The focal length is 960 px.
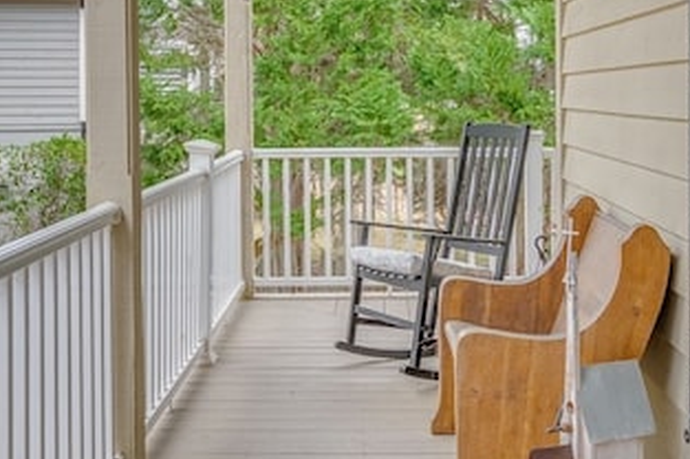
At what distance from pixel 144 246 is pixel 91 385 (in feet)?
2.22

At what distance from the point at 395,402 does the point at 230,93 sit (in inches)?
101

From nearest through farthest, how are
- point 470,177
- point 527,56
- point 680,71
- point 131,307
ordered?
point 680,71, point 131,307, point 470,177, point 527,56

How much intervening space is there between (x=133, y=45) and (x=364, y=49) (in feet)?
19.4

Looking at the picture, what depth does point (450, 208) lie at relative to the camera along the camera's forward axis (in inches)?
198

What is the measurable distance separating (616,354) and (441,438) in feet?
3.40

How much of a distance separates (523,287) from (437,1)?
5.91 m

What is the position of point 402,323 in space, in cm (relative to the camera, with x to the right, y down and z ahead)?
(28, 45, 467)

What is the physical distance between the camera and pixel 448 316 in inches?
132

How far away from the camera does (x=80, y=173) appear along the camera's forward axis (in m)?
3.64

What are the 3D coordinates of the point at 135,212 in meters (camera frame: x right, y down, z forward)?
(-0.65, -0.06, 3.01)

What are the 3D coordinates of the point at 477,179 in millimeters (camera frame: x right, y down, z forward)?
(691, -261, 4961)

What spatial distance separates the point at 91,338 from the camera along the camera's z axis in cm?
280

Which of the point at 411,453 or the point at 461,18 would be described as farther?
the point at 461,18

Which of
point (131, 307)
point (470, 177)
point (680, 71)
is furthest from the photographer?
point (470, 177)

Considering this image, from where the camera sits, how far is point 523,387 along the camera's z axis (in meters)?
2.77

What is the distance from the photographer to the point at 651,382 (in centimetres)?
297

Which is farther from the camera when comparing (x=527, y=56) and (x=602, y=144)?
(x=527, y=56)

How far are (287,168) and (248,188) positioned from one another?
0.27 metres

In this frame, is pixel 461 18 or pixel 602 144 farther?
pixel 461 18

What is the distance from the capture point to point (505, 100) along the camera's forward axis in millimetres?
8729

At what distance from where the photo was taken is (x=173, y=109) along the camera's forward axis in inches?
348

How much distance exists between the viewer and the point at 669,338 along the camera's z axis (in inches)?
109
